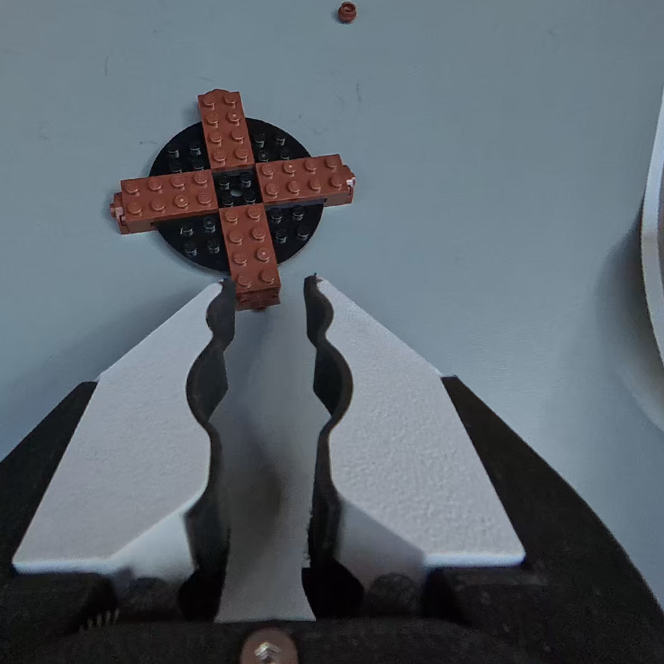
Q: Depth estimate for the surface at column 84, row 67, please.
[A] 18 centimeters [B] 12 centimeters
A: A
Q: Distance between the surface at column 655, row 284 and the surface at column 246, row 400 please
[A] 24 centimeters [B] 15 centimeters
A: B
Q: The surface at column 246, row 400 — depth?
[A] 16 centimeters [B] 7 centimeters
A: A
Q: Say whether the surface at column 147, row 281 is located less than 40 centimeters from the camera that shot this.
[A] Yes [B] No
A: A
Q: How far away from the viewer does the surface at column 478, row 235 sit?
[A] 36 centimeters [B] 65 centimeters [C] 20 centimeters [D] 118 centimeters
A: C
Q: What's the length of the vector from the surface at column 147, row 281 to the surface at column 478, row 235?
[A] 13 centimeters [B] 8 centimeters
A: A
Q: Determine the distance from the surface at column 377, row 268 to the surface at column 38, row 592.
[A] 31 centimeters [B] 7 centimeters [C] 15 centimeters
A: C
